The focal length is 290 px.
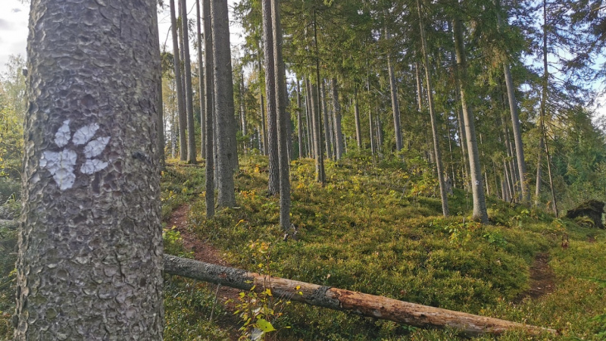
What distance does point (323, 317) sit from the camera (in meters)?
5.37

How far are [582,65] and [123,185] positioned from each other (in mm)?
21948

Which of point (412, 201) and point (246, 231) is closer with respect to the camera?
point (246, 231)

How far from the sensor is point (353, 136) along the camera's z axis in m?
30.1

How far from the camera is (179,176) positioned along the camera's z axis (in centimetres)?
1398

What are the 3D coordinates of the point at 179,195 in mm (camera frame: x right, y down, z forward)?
(-5123, 1018, 11914)

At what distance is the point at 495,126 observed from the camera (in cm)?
2345

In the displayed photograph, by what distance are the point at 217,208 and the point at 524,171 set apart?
16.7 metres

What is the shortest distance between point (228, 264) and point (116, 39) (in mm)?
6718

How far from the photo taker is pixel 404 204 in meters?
12.5

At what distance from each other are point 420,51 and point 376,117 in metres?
12.5

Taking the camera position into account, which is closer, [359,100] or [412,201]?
[412,201]

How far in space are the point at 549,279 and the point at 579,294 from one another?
170 cm

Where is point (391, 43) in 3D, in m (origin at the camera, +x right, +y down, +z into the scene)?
(3.68, -5.29, 12.01)

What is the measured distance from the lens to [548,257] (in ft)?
30.4

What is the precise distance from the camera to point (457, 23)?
38.4 feet

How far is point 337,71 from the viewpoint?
14.6 m

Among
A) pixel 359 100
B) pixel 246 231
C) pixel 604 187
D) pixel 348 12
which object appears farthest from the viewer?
pixel 604 187

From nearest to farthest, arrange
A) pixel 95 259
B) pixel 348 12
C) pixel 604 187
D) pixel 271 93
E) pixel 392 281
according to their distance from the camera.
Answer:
pixel 95 259 → pixel 392 281 → pixel 271 93 → pixel 348 12 → pixel 604 187

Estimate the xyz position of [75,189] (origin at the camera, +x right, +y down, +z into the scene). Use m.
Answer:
(-0.98, 0.08, 1.24)

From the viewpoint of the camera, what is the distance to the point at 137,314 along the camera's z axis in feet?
4.33

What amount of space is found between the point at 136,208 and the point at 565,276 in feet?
33.6

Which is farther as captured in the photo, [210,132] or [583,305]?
[210,132]
